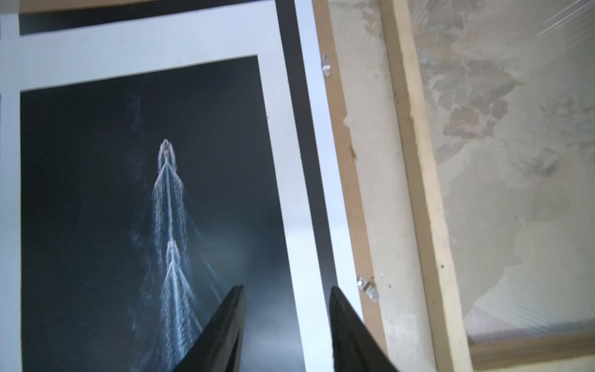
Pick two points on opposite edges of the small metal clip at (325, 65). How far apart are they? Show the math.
Real size ≈ 2.2 cm
Edges: (325, 54), (326, 77)
Size in pixels = √((326 - 325)² + (77 - 54)²) = 23 px
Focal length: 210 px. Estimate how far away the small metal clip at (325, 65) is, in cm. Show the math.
Depth = focal length · real size / size in pixels = 210 · 2.2 / 23 = 20.1 cm
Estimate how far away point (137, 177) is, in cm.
18.7
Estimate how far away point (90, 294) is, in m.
0.175
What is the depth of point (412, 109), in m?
0.179
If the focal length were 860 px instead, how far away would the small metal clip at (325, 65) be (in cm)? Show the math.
Depth = focal length · real size / size in pixels = 860 · 2.2 / 23 = 82.3 cm
